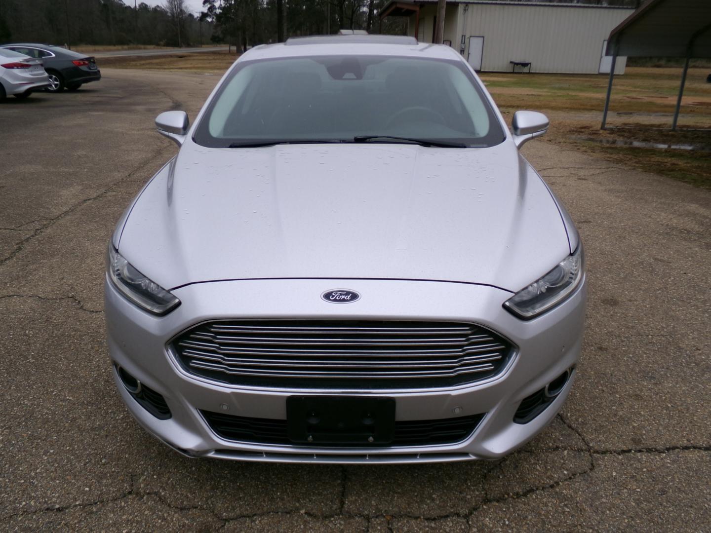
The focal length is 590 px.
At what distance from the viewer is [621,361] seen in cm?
297

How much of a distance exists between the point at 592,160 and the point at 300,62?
5.80 m

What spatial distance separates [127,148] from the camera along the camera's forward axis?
844 cm

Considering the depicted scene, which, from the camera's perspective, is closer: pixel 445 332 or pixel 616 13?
pixel 445 332

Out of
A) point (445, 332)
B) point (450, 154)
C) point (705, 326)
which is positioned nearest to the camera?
point (445, 332)

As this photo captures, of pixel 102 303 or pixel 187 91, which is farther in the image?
pixel 187 91

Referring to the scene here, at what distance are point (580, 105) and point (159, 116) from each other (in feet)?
47.3

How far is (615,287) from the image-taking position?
387 cm

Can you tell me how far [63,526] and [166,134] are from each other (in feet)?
7.12

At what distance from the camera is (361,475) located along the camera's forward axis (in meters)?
2.19

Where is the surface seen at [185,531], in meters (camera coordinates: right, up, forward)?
(-0.56, -0.88, 1.95)

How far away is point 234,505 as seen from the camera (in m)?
2.05

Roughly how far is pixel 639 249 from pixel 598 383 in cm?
219

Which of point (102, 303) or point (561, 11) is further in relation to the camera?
point (561, 11)

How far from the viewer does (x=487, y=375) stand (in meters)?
1.84

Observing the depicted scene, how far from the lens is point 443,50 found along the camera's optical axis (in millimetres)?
3916

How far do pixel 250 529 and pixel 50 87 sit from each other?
17.7m

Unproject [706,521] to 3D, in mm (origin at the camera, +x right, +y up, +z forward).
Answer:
(1186, -861, 1975)

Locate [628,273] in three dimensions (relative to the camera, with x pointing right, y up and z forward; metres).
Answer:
(1.92, -0.05, 4.12)

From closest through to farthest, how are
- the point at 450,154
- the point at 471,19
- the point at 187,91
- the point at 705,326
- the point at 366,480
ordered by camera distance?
the point at 366,480 < the point at 450,154 < the point at 705,326 < the point at 187,91 < the point at 471,19

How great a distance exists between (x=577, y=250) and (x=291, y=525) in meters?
1.42

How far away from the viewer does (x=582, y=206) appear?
5.77 metres

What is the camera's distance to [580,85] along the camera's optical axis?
23.9 m
